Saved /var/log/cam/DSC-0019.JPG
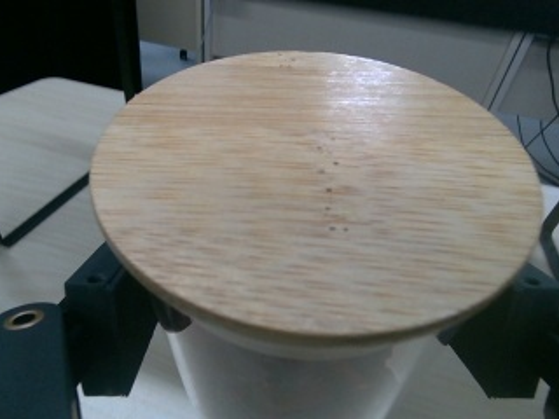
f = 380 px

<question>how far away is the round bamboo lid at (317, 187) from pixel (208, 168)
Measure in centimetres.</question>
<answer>~1.9cm.</answer>
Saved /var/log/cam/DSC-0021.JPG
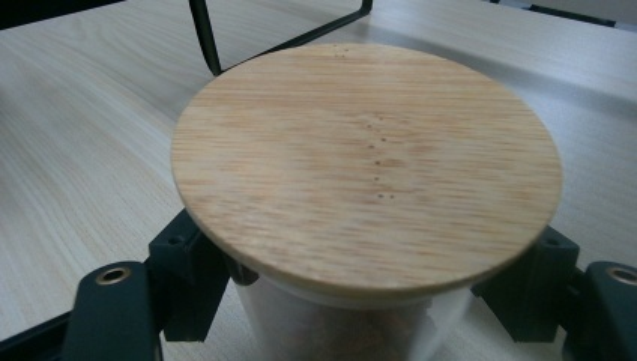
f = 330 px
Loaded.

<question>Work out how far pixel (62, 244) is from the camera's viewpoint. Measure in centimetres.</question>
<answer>~20.0cm.</answer>
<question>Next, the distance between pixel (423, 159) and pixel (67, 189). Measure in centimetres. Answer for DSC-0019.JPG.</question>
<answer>~41.8cm.</answer>
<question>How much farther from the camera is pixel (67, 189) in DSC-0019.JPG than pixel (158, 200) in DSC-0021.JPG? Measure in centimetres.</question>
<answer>17.5cm.</answer>
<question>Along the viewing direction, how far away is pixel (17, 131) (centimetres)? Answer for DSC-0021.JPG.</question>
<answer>~28.0cm.</answer>
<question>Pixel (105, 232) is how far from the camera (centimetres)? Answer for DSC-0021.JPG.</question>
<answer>~20.7cm.</answer>
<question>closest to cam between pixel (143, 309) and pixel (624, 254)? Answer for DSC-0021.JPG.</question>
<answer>Pixel (143, 309).</answer>
